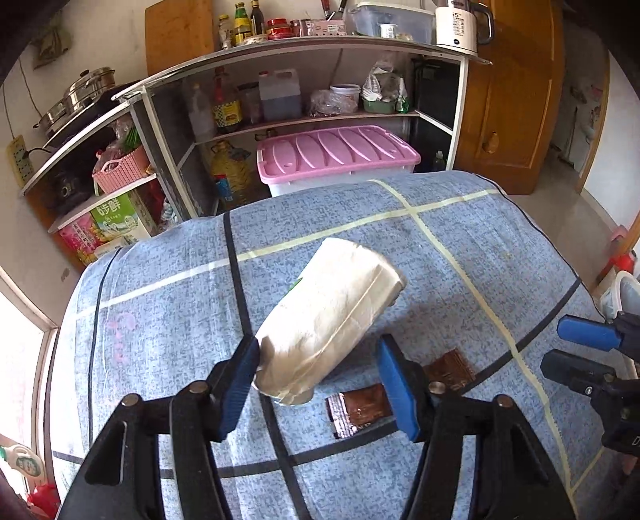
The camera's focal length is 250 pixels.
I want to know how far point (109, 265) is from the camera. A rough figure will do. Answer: 21 cm
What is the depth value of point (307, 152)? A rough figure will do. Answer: 75 cm
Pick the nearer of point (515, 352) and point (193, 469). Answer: point (193, 469)
